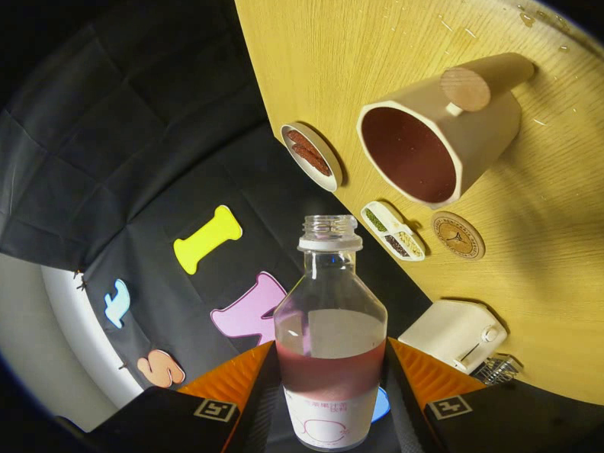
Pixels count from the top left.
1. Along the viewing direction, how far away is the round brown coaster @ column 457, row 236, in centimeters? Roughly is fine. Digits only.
32
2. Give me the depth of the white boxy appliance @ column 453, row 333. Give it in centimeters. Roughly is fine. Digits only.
34
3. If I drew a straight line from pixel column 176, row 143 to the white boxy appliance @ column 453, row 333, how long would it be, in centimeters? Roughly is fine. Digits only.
113
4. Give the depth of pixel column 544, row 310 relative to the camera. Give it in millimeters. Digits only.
213
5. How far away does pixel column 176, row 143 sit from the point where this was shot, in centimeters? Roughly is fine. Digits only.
88
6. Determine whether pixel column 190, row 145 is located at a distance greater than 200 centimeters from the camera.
Nope
